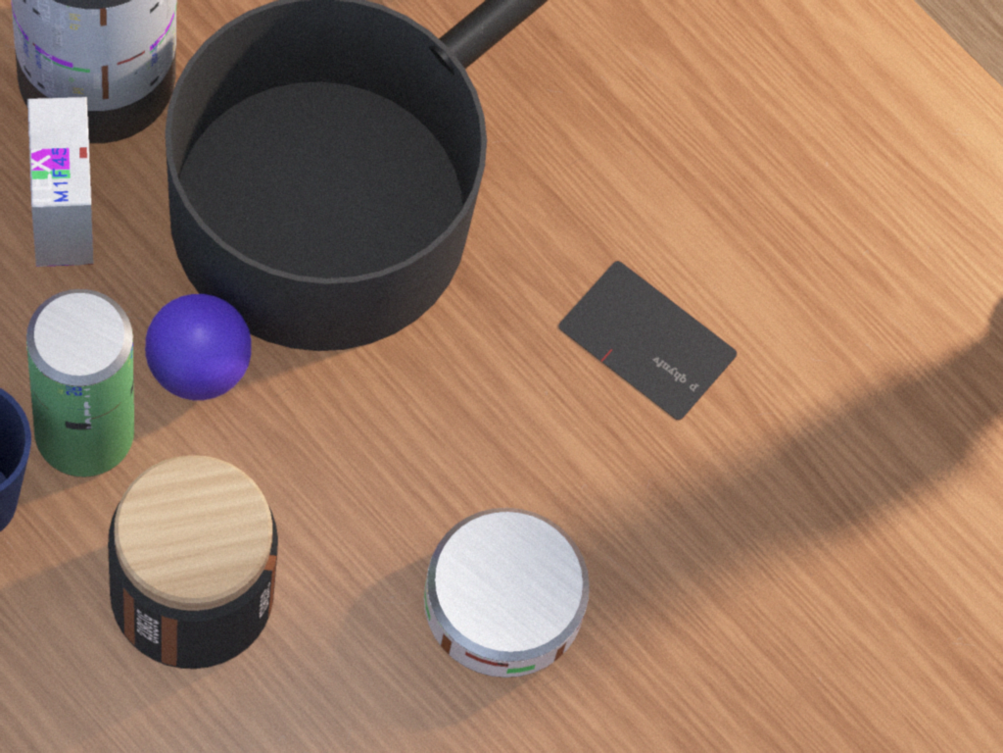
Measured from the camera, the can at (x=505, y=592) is 1.91 m away.
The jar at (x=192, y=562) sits 1.83 m from the camera.
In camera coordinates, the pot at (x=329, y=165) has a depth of 2.03 m.
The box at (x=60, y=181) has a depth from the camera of 1.93 m.
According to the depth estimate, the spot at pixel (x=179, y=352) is 1.92 m from the camera.
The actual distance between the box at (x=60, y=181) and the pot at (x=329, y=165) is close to 0.17 m.
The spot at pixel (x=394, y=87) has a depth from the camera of 2.03 m.
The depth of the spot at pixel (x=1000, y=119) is 2.08 m.
